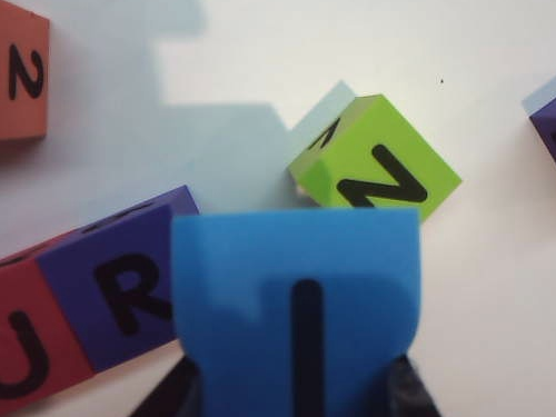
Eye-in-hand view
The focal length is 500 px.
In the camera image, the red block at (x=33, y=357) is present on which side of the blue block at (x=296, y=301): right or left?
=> left
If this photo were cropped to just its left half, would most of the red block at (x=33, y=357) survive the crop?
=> yes
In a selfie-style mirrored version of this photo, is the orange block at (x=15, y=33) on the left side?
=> no
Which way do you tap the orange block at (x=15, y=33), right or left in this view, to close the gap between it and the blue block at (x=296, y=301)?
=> right
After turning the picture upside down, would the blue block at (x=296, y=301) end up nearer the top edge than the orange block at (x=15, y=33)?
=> yes
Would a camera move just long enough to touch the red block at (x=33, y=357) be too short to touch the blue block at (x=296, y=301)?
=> no
